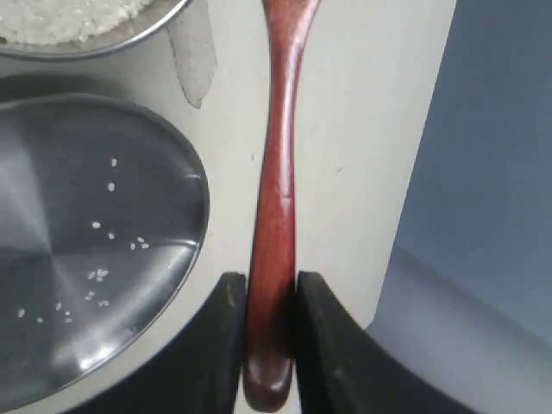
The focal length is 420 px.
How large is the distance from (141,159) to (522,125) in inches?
27.18

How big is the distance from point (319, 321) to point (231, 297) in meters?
0.02

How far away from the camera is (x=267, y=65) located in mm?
306

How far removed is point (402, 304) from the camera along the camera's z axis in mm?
1104

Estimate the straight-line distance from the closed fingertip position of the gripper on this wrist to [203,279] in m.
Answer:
0.26

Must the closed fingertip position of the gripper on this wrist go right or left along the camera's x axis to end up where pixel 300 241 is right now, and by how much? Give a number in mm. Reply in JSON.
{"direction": "right", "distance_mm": 29}

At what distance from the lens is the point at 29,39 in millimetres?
139

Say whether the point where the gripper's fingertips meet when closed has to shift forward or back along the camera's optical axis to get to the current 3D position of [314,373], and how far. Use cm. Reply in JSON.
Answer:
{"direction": "back", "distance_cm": 3.8}

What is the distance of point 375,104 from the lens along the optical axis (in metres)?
0.44

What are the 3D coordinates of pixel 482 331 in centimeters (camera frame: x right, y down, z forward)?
(48.0, 32.9, 99.3)

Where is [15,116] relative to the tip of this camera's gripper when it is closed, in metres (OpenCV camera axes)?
(-0.115, -0.064, 0.072)

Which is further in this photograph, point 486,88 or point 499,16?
point 486,88

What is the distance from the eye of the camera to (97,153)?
0.774ft

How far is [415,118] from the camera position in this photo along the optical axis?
53.0cm

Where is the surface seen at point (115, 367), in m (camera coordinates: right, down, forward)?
(-0.125, 0.140, 0.336)

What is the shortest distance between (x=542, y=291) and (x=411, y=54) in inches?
25.90

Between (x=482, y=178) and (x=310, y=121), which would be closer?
(x=310, y=121)

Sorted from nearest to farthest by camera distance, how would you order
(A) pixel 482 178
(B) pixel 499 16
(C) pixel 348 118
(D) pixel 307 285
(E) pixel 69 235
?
(D) pixel 307 285
(E) pixel 69 235
(C) pixel 348 118
(B) pixel 499 16
(A) pixel 482 178

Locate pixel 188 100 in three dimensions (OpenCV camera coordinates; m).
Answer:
(-0.055, -0.056, 0.269)

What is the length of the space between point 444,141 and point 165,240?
2.282 ft

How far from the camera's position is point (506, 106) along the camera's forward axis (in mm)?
728

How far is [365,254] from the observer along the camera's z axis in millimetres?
627

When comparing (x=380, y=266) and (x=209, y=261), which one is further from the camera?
(x=380, y=266)

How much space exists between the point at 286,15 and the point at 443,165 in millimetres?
833

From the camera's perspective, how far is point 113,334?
30.5 centimetres

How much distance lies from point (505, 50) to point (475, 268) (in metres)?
0.48

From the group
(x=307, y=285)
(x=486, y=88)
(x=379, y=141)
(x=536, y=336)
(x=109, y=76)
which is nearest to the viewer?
(x=307, y=285)
